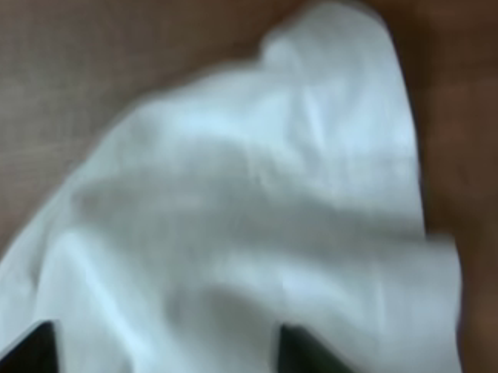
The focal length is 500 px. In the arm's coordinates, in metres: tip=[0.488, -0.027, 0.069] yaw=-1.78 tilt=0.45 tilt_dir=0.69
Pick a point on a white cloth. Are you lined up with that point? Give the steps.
White cloth: at (231, 226)
Spot straight below the gripper: (252, 250)
Gap right in the picture ≈ -0.008 m
Gap up in the picture ≈ 0.007 m
Picture right, in the arm's axes = (cos(yaw), sin(yaw)) = (cos(-1.78), sin(-1.78)) = (-0.208, -0.978)
Picture up, in the arm's axes = (-sin(yaw), cos(yaw)) = (0.978, -0.208)
Move = gap right × picture right + gap up × picture up = -0.008 × (-0.208, -0.978) + 0.007 × (0.978, -0.208) = (0.009, 0.006) m
New position = tip + move = (0.488, -0.027) + (0.009, 0.006) = (0.497, -0.021) m
Length of the move = √(0.009² + 0.006²) = 0.011 m
Lined up (within 0.02 m)? 0.011 < 0.02, so yes
